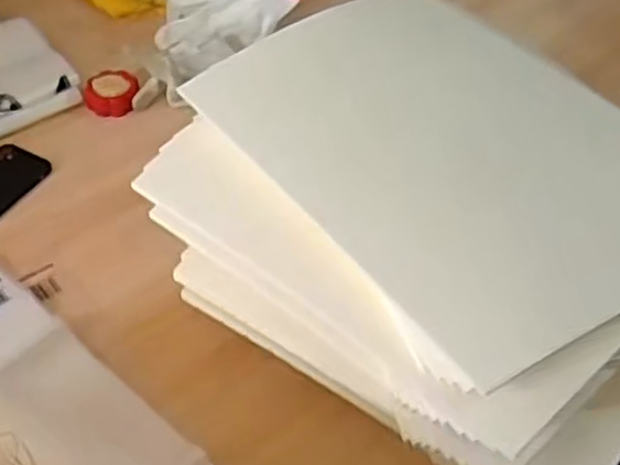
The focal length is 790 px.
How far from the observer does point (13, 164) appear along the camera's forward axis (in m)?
0.848

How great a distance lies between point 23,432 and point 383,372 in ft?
0.763

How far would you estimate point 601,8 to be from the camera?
107.6cm

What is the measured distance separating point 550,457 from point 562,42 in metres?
0.699

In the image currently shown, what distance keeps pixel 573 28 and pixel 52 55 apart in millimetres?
675

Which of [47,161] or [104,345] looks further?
[47,161]

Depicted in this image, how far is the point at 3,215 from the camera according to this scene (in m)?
0.801

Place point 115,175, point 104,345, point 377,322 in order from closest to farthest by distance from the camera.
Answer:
1. point 377,322
2. point 104,345
3. point 115,175

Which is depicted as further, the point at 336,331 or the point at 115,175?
the point at 115,175

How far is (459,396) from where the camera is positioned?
467mm

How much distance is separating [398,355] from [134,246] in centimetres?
35.9

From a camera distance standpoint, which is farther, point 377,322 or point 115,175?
point 115,175

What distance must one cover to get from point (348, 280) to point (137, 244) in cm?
32.6

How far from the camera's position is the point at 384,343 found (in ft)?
1.647

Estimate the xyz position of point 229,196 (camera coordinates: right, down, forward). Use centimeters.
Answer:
(-5.8, -2.5, 55.9)

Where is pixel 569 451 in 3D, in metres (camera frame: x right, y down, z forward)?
(0.168, 0.144, 0.533)

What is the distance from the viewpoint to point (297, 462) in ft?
2.190

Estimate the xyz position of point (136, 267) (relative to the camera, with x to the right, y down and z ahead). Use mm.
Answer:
(-171, 34, 753)

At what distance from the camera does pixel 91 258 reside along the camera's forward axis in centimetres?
76.3

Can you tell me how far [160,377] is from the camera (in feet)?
2.302

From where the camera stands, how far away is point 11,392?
1.738ft

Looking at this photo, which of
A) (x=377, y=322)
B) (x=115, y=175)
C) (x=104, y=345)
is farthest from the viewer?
(x=115, y=175)

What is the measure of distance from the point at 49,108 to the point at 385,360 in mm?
569
